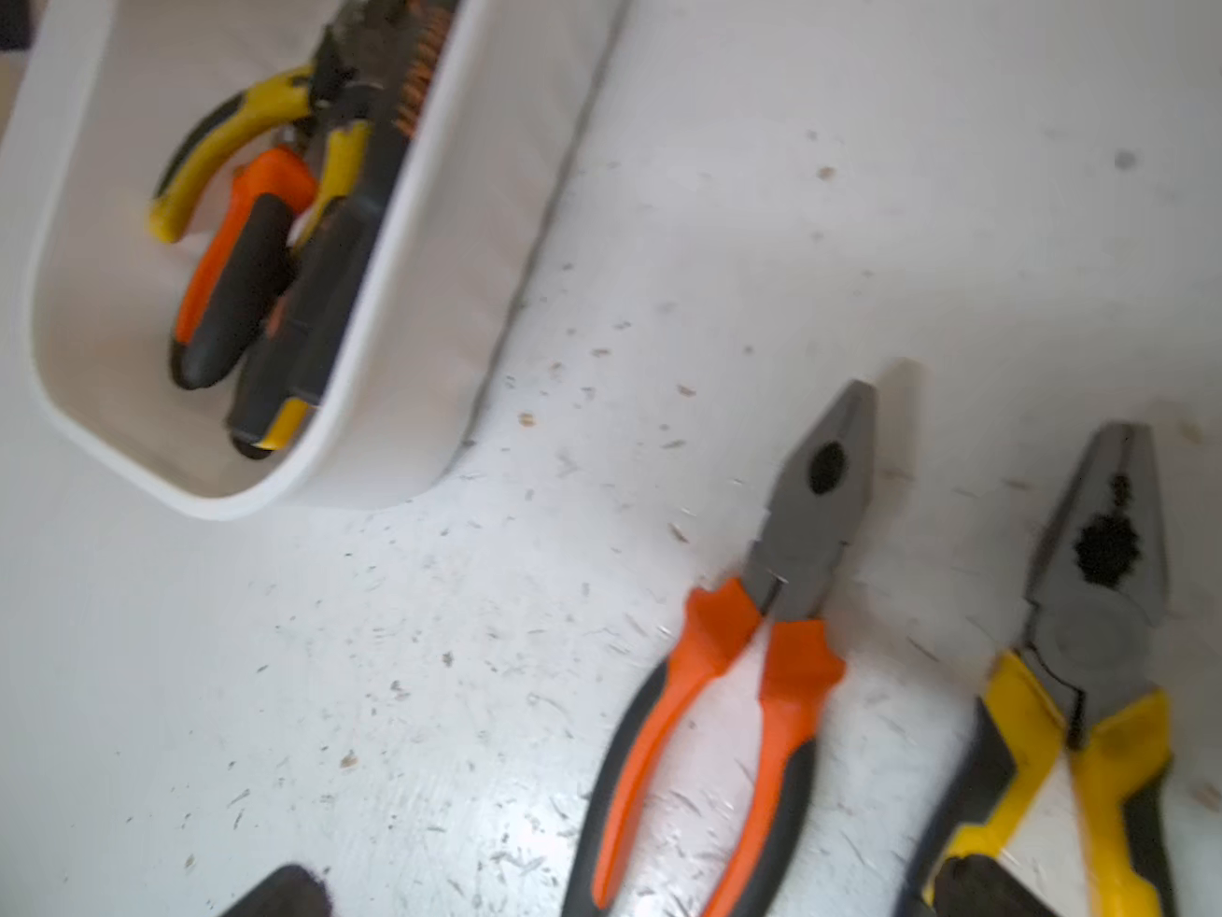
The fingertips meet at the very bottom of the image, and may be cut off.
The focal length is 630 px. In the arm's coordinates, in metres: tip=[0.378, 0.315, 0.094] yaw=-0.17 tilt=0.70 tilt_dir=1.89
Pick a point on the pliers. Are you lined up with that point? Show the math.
Pliers: at (815, 501)
Going straight down, the gripper lands at: (735, 787)
Gap right in the image ≈ 0.025 m
Gap up in the image ≈ 0.069 m
Image right, in the arm's axes = (cos(yaw), sin(yaw)) = (cos(-0.17), sin(-0.17)) = (0.986, -0.169)
Image up, in the arm's axes = (-sin(yaw), cos(yaw)) = (0.169, 0.986)
Move = gap right × image right + gap up × image up = 0.025 × (0.986, -0.169) + 0.069 × (0.169, 0.986) = (0.036, 0.064) m
Target = tip + move = (0.378, 0.315) + (0.036, 0.064) = (0.414, 0.379) m
Distance to move = √(0.036² + 0.064²) = 0.073 m
Lined up (within 0.02 m)? 0.073 ≥ 0.02, so no
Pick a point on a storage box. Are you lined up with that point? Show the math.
Storage box: at (187, 50)
Going straight down, the gripper lands at: (735, 787)
Gap right in the image ≈ -0.209 m
Gap up in the image ≈ 0.253 m
Image right, in the arm's axes = (cos(yaw), sin(yaw)) = (cos(-0.17), sin(-0.17)) = (0.986, -0.169)
Image up, in the arm's axes = (-sin(yaw), cos(yaw)) = (0.169, 0.986)
Move = gap right × image right + gap up × image up = -0.209 × (0.986, -0.169) + 0.253 × (0.169, 0.986) = (-0.163, 0.285) m
Target = tip + move = (0.378, 0.315) + (-0.163, 0.285) = (0.215, 0.600) m
Distance to move = √((-0.163)² + 0.285²) = 0.328 m
Lined up (within 0.02 m)? 0.328 ≥ 0.02, so no
